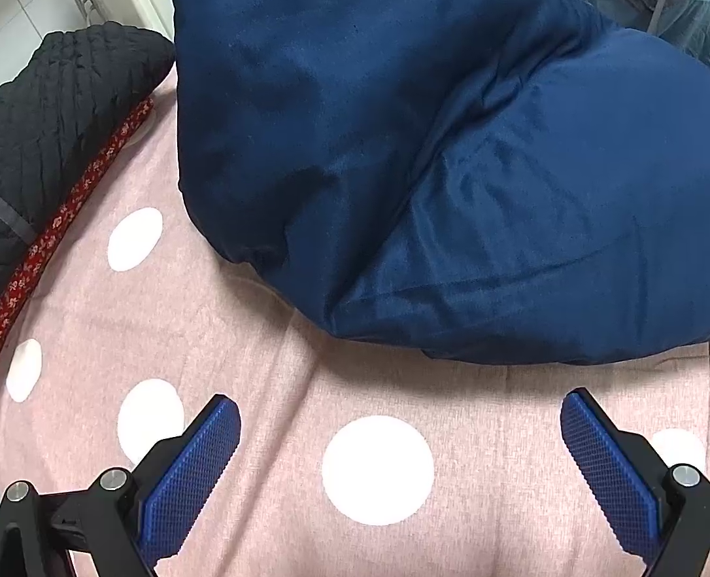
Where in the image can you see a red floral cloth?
(42, 263)

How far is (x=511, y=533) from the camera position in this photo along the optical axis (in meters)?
0.197

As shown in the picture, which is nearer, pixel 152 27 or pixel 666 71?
pixel 666 71

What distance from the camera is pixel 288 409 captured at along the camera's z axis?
252 millimetres

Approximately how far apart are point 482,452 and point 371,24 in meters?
0.247

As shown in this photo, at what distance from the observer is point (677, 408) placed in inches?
7.90

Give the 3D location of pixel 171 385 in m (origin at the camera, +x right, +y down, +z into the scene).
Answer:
(-0.143, 0.075, 0.281)

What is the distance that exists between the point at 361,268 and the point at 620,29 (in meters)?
0.324

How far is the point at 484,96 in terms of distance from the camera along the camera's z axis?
0.210 meters

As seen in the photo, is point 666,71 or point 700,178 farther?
point 666,71

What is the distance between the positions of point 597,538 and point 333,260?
234 millimetres

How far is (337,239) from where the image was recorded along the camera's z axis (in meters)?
0.187

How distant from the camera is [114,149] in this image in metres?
0.406

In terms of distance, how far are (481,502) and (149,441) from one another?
242mm

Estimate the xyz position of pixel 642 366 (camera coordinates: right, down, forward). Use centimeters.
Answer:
(19.7, 5.6, 22.0)

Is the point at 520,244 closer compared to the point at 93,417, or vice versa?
the point at 520,244

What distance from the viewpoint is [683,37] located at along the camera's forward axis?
1.592ft

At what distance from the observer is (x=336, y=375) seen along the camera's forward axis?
0.263 metres
